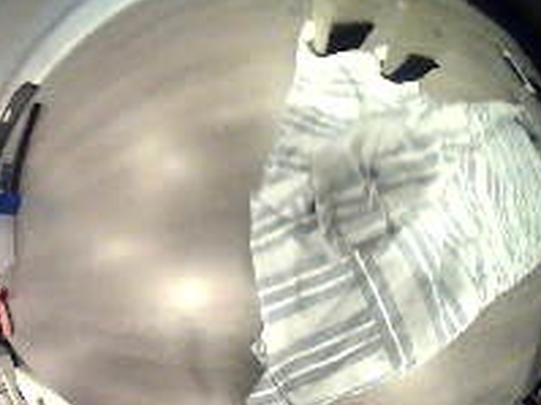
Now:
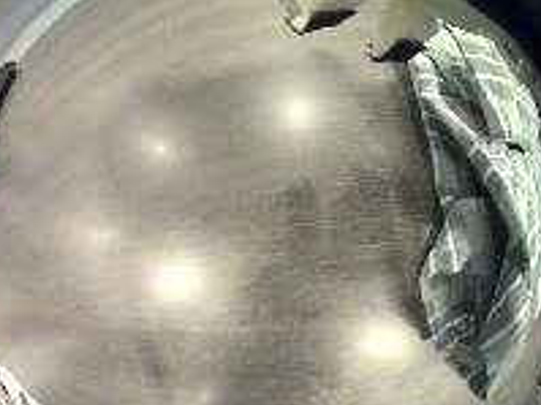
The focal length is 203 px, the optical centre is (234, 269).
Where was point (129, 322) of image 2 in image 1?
[189, 358]
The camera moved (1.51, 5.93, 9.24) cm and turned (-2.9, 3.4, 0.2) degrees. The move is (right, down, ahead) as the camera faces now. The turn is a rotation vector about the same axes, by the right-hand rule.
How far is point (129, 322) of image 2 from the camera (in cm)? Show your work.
In image 1: (189, 358)
Lens distortion: too large to triangulate
Depth ≈ 15.2 cm
